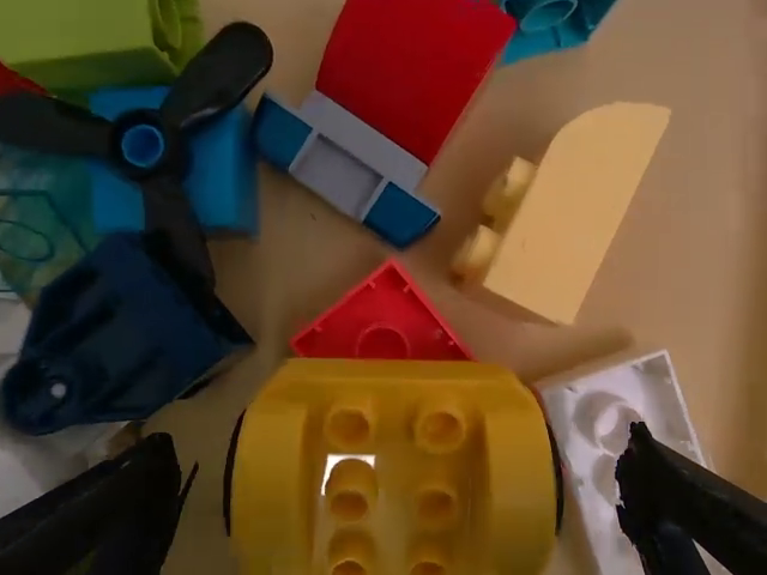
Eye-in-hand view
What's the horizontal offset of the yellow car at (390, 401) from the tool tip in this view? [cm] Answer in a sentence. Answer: In the left-right direction, the yellow car is displaced from the claw by 0.1 cm left.
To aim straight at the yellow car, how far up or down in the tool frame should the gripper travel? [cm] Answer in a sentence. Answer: In the wrist view, the vertical jog that puts the tool tip in line with the yellow car is 1.6 cm up.
